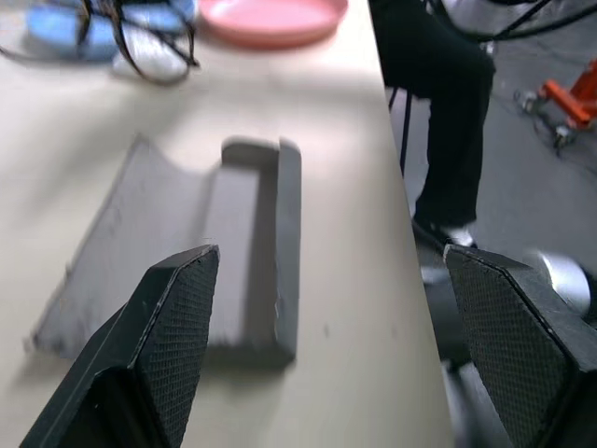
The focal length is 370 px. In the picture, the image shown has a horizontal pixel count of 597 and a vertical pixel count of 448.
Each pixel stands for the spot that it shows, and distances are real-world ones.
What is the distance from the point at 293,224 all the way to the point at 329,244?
0.037 metres

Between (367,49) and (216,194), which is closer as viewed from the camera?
(216,194)

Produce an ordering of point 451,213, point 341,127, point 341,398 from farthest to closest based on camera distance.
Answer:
point 451,213 > point 341,127 > point 341,398

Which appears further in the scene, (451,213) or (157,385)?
(451,213)

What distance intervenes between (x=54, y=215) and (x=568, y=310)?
28.7cm

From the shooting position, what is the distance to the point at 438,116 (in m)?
0.941

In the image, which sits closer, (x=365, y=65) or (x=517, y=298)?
(x=517, y=298)

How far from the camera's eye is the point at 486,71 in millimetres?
862

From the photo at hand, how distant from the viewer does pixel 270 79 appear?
15.28 inches

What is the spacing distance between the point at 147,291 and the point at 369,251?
0.182m

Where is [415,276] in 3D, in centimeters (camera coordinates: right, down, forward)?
(7.1, 3.1, 22.5)

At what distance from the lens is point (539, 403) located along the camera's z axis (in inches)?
2.50

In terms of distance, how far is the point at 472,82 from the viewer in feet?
2.845

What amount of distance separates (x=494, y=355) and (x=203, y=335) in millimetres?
66

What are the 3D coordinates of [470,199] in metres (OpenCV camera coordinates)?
(0.482, -0.075, 1.038)

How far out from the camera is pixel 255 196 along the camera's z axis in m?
0.266

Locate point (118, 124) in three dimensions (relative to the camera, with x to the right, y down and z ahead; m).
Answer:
(-0.163, -0.091, 0.329)

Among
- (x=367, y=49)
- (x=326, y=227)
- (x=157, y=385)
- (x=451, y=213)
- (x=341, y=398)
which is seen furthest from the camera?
(x=451, y=213)

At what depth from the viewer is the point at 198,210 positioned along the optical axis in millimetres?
257

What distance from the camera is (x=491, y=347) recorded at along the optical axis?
0.261 ft

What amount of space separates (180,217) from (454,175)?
0.903 metres

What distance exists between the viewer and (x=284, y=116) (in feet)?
1.120

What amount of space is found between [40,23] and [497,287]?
56.3 centimetres
